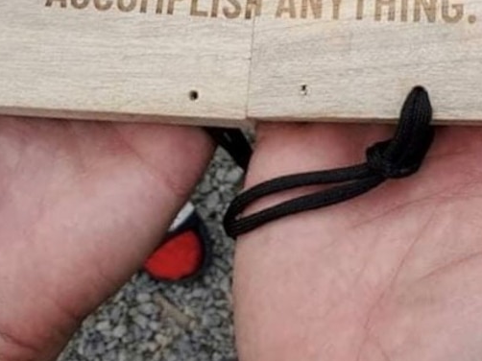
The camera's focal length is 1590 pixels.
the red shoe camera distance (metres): 1.76
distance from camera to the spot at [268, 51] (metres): 1.23
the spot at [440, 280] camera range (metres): 1.17
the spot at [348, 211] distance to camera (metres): 1.22
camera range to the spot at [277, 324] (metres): 1.21
